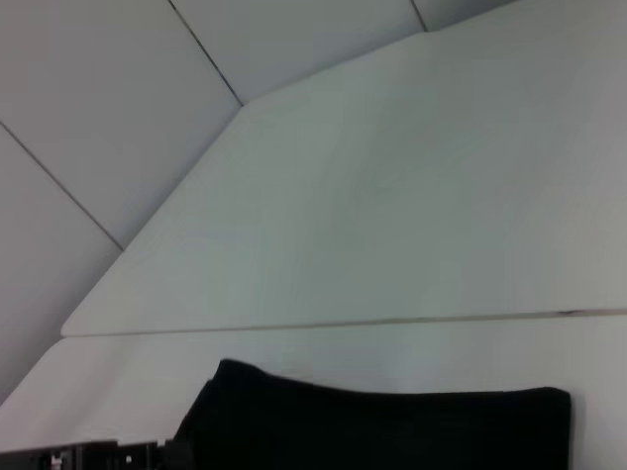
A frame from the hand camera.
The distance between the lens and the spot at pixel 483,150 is 59.8 cm.
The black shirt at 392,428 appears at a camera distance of 39.7 cm.
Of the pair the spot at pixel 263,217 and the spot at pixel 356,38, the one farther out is the spot at pixel 356,38.
